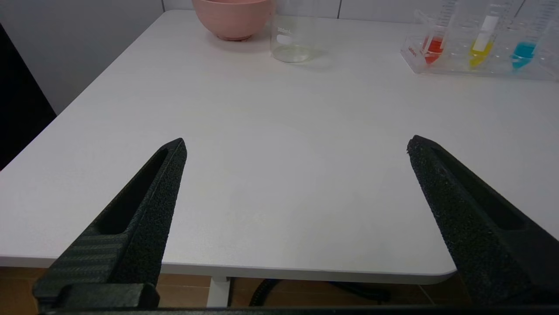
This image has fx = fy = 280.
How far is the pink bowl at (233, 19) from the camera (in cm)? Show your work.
Actual size ≈ 12.0 cm
Edge pixels: (199, 20), (267, 20)
Size in the image = 267 - 199 = 68 px
Distance from the camera = focal length * actual size / size in the image = 280 * 12.0 / 68 = 49.4 cm
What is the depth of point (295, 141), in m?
0.32
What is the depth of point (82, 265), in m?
0.07
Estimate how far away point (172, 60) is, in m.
0.45
